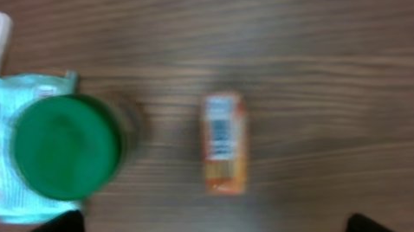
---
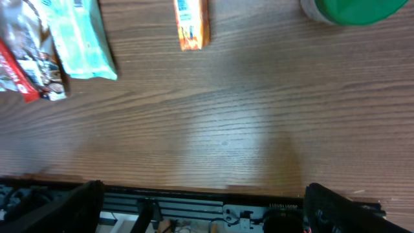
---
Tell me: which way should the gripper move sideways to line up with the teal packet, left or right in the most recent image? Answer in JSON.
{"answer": "left"}
